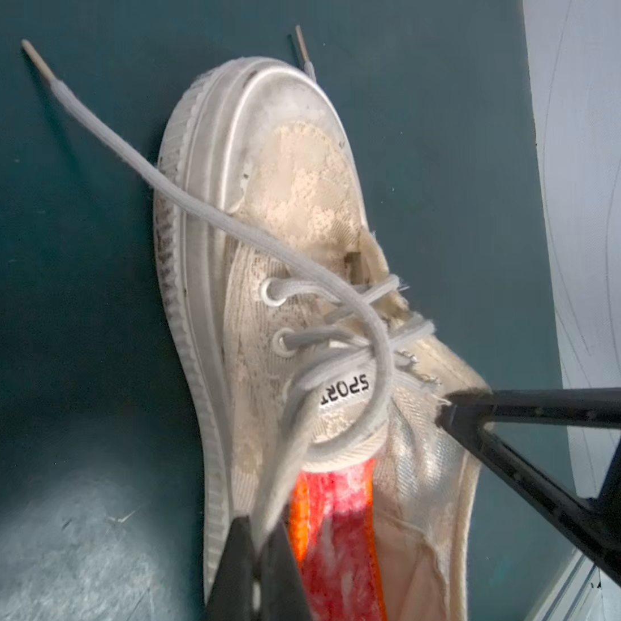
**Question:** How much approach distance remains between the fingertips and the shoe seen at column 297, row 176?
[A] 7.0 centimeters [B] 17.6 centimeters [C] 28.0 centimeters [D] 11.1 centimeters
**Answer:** D

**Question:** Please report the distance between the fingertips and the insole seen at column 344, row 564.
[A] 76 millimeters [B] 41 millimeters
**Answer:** A

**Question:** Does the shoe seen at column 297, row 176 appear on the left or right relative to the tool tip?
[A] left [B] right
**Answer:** B

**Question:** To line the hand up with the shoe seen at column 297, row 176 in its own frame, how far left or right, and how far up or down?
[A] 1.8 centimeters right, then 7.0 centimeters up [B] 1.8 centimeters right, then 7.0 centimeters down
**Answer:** A

